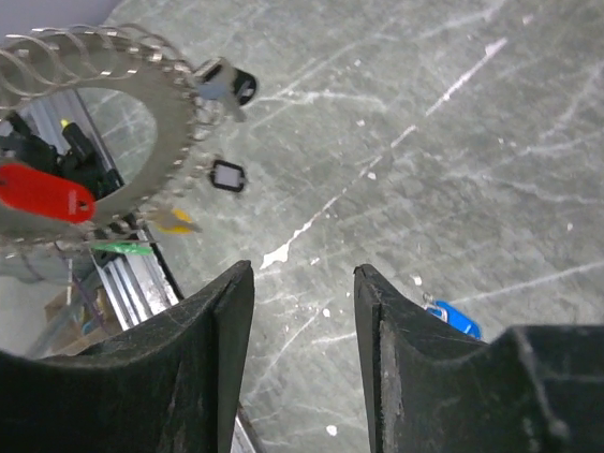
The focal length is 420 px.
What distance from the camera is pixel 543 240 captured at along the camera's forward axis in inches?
13.29

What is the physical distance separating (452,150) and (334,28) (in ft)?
0.664

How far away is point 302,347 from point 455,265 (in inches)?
6.64

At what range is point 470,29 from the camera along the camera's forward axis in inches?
15.57

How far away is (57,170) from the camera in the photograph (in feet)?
1.776

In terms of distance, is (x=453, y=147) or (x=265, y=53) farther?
(x=265, y=53)

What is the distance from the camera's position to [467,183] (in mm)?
373

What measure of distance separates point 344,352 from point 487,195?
0.194m

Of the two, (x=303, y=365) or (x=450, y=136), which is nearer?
(x=450, y=136)

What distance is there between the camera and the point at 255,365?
441mm

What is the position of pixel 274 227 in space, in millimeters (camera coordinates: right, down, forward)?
(-30, 0, 460)

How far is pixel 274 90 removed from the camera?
0.492m

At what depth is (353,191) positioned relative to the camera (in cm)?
42.3

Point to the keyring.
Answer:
(171, 101)

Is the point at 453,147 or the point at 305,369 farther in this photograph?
the point at 305,369

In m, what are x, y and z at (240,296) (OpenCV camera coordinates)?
(-0.018, 0.021, 0.129)

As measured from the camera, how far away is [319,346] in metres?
0.413

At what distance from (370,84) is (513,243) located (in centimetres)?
21.3
